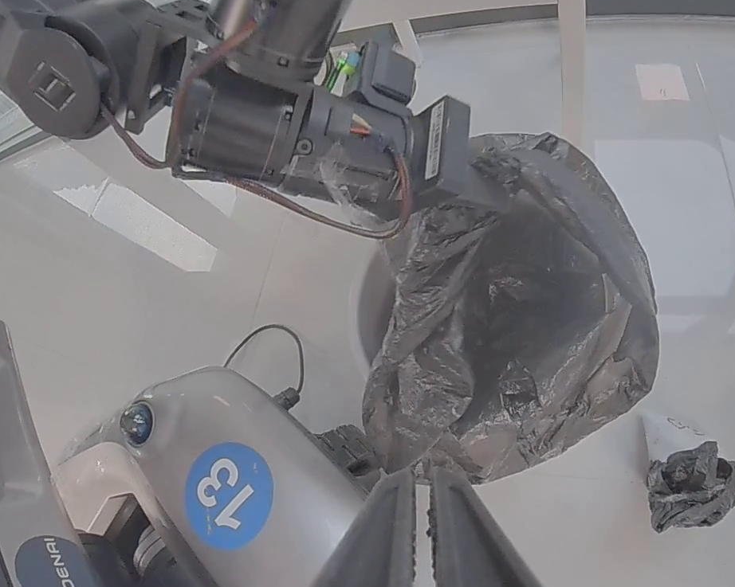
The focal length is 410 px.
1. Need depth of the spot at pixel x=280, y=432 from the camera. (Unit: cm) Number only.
37.4
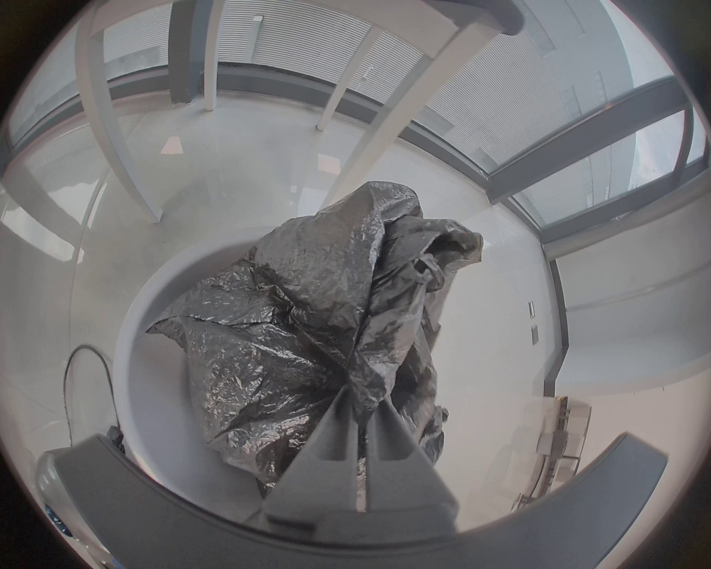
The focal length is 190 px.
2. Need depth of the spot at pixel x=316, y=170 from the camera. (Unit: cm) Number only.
43.5
